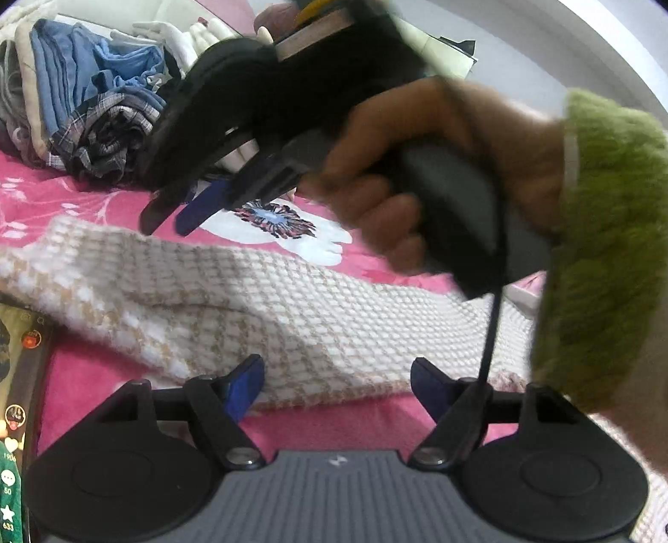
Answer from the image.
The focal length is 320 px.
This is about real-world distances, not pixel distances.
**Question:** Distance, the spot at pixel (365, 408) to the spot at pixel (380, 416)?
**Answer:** Roughly 0.011 m.

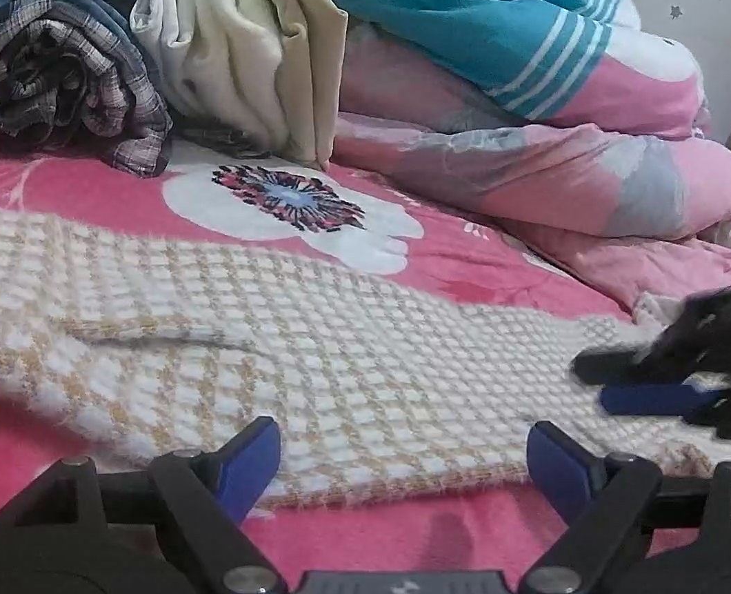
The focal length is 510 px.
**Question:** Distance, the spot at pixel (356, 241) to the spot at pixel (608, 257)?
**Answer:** Roughly 0.414 m.

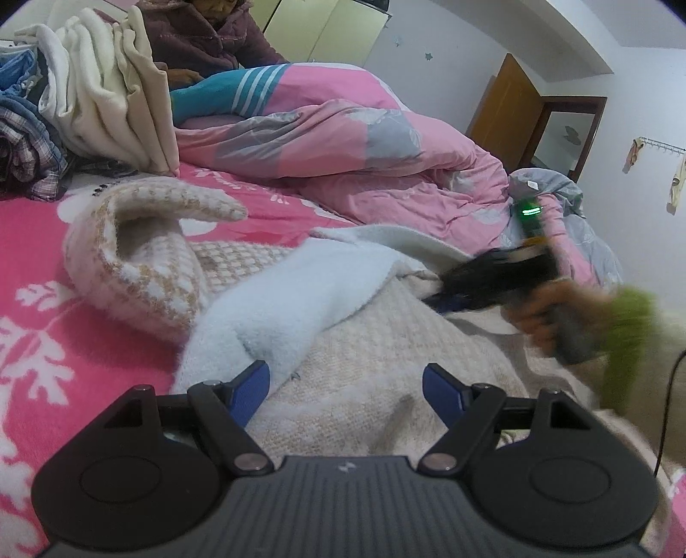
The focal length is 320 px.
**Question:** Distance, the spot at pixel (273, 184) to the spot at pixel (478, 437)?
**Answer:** Roughly 0.634 m.

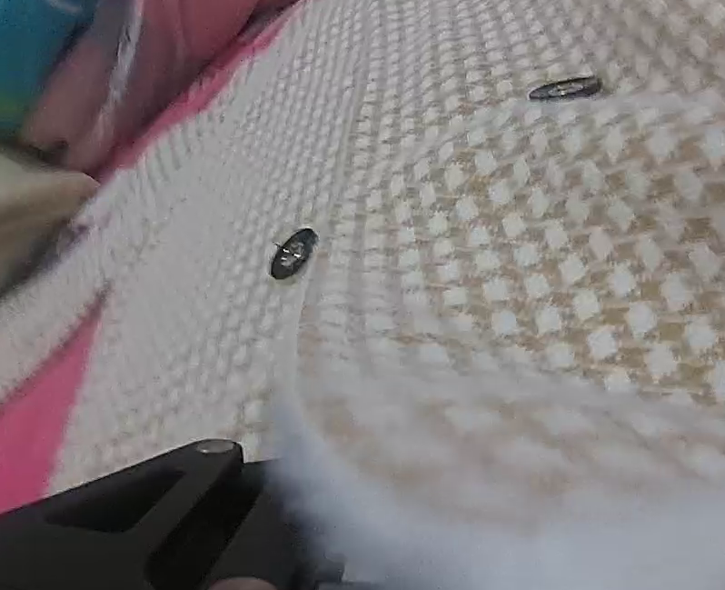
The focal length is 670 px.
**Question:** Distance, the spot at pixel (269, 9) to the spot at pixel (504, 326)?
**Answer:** Roughly 0.643 m.

